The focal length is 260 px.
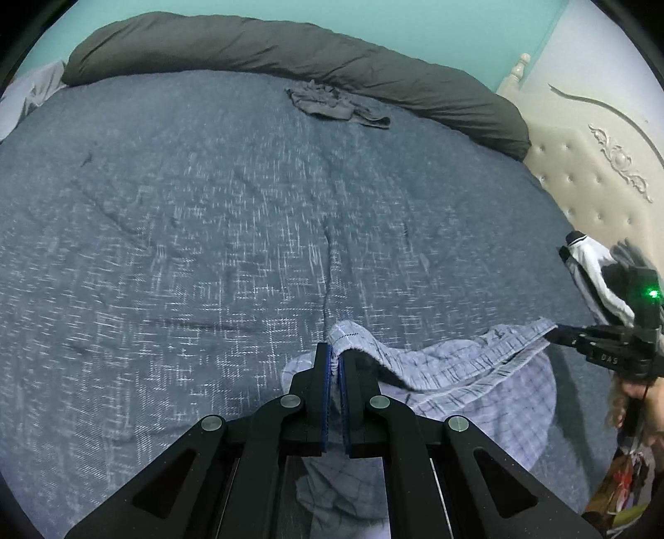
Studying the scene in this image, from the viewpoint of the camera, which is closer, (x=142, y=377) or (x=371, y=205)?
(x=142, y=377)

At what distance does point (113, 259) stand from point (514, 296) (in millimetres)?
490

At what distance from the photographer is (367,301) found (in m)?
0.225

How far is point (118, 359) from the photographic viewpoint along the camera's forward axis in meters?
0.128

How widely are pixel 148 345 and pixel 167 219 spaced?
119mm

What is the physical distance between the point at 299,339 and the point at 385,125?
0.543 metres

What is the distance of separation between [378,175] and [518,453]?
407 millimetres

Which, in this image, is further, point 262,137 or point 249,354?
point 262,137

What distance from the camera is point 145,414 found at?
121 mm

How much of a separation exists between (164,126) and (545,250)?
0.817 metres

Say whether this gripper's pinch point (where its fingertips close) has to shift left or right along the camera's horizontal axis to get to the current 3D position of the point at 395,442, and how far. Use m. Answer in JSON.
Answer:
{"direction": "right", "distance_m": 0.017}

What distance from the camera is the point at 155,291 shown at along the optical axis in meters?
0.163

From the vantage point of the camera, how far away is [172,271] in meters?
0.177

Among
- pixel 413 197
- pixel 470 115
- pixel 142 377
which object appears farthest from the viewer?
pixel 470 115

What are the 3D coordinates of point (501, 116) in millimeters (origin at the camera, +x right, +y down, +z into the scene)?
(653, -640, 667)

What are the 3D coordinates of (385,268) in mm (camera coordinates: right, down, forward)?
(53, -13, 253)

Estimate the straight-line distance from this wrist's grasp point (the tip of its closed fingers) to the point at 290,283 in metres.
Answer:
0.093

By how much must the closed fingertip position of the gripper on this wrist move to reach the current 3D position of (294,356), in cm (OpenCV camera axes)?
(-2.8, 2.0, 5.1)

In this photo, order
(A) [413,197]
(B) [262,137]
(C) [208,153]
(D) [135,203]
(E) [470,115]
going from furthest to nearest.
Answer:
1. (E) [470,115]
2. (A) [413,197]
3. (B) [262,137]
4. (C) [208,153]
5. (D) [135,203]

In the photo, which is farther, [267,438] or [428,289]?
[428,289]

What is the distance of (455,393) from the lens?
0.163m

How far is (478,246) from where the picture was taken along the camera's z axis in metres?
0.347

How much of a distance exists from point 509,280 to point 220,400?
0.407 m

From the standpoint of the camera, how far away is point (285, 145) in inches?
12.86

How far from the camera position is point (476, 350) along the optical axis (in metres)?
0.194

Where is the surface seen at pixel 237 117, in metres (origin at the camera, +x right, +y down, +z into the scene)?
(-0.158, -0.273, 0.339)

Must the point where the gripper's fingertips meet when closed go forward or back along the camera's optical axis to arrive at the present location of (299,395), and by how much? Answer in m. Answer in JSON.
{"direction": "back", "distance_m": 0.053}
